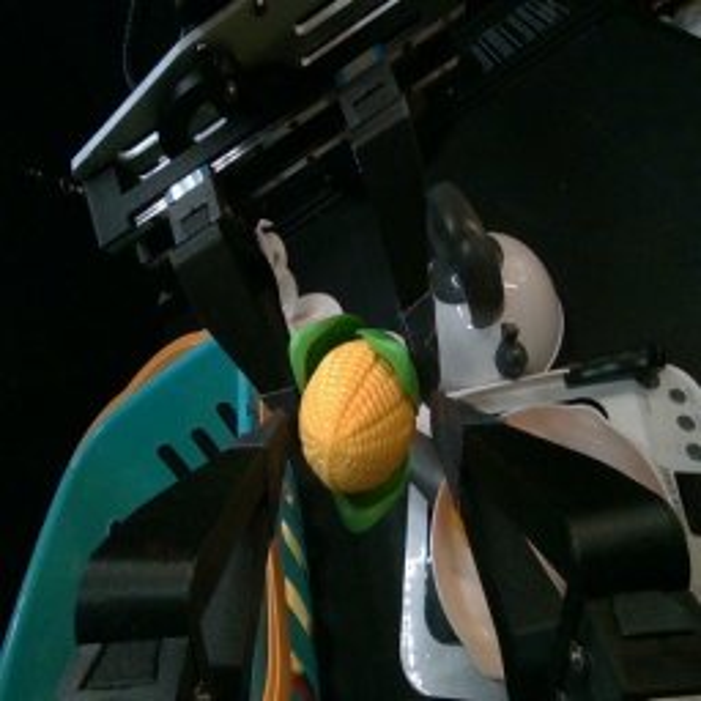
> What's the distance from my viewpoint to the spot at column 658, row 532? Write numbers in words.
Three inches
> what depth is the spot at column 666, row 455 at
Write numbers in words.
Nine inches
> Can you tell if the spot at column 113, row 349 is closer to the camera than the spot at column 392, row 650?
No
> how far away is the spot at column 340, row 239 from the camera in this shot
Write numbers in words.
Twenty-four inches
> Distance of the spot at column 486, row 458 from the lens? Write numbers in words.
Four inches
